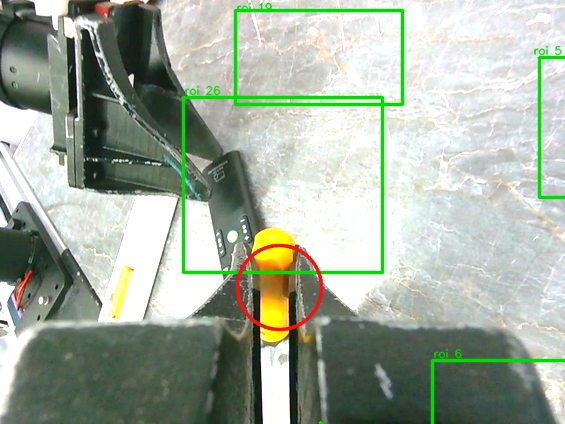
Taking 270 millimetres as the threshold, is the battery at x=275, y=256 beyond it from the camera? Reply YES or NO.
NO
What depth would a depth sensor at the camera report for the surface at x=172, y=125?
roughly 281 millimetres
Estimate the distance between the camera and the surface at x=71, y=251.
roughly 390 millimetres
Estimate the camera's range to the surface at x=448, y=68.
roughly 216 millimetres
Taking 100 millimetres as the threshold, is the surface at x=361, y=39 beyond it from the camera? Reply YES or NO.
YES
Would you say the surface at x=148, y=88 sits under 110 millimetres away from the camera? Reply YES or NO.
NO
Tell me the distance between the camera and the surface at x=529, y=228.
roughly 173 millimetres
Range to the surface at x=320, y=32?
roughly 280 millimetres
